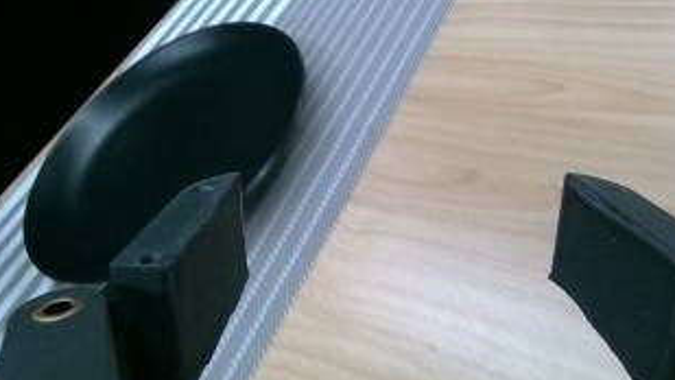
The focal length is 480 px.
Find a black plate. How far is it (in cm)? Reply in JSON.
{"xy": [186, 121], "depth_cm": 34.1}
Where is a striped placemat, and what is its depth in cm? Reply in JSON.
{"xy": [361, 5], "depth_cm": 35.6}
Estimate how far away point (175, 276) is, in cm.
6.7
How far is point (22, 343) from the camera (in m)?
0.058
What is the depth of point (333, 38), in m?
0.344
